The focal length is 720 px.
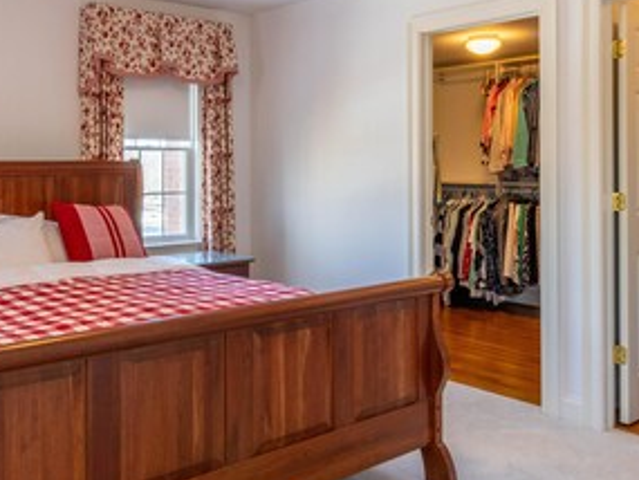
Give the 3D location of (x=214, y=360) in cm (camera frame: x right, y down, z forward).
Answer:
(-32, 35, 213)

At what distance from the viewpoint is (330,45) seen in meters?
4.75

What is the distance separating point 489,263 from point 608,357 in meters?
2.52

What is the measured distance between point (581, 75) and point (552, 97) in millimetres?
169

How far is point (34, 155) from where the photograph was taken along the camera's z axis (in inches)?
165

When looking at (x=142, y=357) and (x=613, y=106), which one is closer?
(x=142, y=357)

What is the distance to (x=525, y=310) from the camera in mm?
6392

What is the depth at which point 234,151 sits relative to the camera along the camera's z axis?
524cm

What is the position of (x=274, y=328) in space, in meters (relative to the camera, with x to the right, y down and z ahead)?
(-0.15, 0.27, 2.28)

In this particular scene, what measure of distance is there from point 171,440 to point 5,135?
108 inches

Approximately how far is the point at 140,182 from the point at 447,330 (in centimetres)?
263

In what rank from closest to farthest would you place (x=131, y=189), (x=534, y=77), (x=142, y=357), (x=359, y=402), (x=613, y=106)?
(x=142, y=357) → (x=359, y=402) → (x=613, y=106) → (x=131, y=189) → (x=534, y=77)

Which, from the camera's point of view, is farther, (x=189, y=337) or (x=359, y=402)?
(x=359, y=402)

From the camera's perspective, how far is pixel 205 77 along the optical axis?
4887 mm

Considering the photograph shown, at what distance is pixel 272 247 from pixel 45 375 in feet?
11.7

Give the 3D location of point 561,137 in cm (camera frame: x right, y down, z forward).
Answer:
(115, -51, 369)

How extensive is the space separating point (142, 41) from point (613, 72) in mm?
2743

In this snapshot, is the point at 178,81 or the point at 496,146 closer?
the point at 178,81

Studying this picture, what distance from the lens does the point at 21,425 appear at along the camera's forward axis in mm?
1732

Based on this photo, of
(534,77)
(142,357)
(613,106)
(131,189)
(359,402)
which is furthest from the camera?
(534,77)

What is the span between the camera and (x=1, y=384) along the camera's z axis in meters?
1.68

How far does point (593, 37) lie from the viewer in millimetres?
3527

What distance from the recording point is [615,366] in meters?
3.74
